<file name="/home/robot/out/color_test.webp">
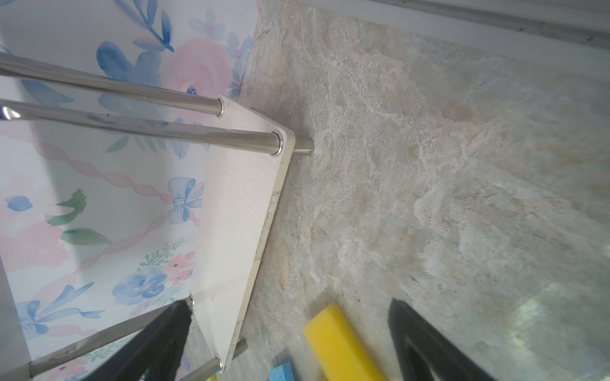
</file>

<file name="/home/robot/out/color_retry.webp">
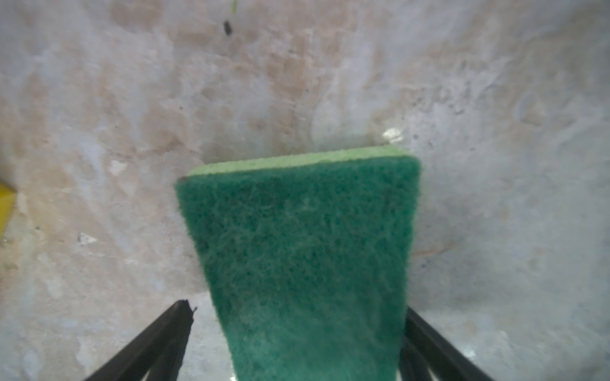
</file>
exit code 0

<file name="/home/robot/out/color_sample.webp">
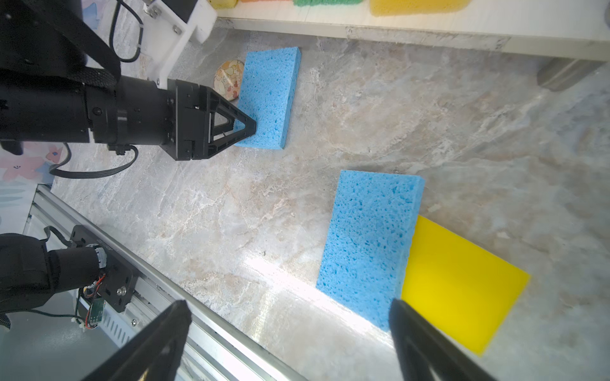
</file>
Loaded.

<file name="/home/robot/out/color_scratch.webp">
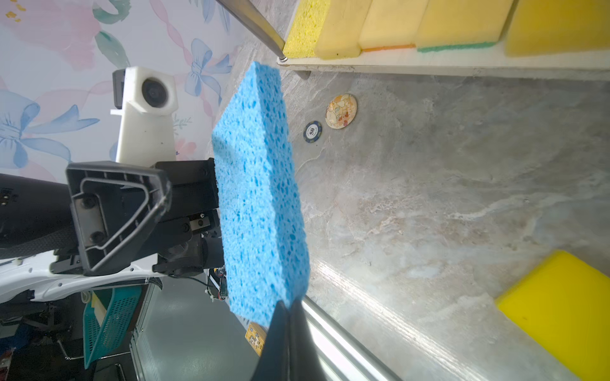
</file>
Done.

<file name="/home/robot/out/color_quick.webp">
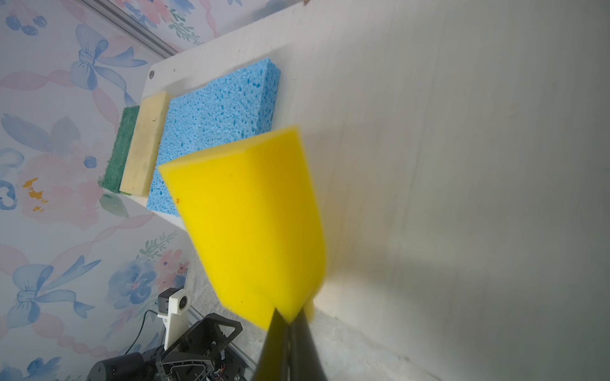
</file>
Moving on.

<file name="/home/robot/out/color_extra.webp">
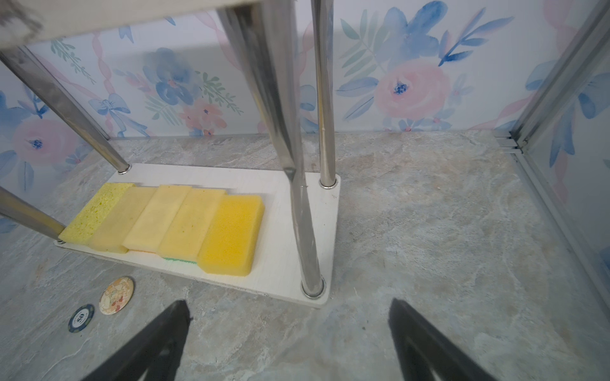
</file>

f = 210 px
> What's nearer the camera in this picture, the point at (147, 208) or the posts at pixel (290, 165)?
The point at (147, 208) and the posts at pixel (290, 165) differ in depth, and the closer of them is the posts at pixel (290, 165).
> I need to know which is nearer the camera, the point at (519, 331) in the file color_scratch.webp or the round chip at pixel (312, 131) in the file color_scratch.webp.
Between the round chip at pixel (312, 131) in the file color_scratch.webp and the point at (519, 331) in the file color_scratch.webp, the nearer to the camera turns out to be the point at (519, 331) in the file color_scratch.webp.
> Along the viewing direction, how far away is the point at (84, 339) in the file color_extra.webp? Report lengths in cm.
The distance from the camera to the point at (84, 339) in the file color_extra.webp comes out to 34 cm.
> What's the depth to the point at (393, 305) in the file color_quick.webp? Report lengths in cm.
From the lens, the point at (393, 305) in the file color_quick.webp is about 10 cm away.
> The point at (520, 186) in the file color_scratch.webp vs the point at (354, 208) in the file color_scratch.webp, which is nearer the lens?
In the depth comparison of the point at (520, 186) in the file color_scratch.webp and the point at (354, 208) in the file color_scratch.webp, the closer one is the point at (520, 186) in the file color_scratch.webp.
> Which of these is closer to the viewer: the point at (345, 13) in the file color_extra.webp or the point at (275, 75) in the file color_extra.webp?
Depth-wise, of the point at (345, 13) in the file color_extra.webp and the point at (275, 75) in the file color_extra.webp, the nearer is the point at (275, 75) in the file color_extra.webp.
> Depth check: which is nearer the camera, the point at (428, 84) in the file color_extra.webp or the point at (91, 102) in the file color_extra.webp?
Of the point at (428, 84) in the file color_extra.webp and the point at (91, 102) in the file color_extra.webp, the lower depth value goes to the point at (428, 84) in the file color_extra.webp.
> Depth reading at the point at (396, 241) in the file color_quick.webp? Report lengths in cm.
The point at (396, 241) in the file color_quick.webp appears at a camera distance of 10 cm.
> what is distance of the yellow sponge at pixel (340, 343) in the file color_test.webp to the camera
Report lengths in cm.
The depth of the yellow sponge at pixel (340, 343) in the file color_test.webp is 28 cm.
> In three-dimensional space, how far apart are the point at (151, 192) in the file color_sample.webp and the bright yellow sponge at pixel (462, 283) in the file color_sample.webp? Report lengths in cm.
Taking depth into account, the point at (151, 192) in the file color_sample.webp and the bright yellow sponge at pixel (462, 283) in the file color_sample.webp are 42 cm apart.
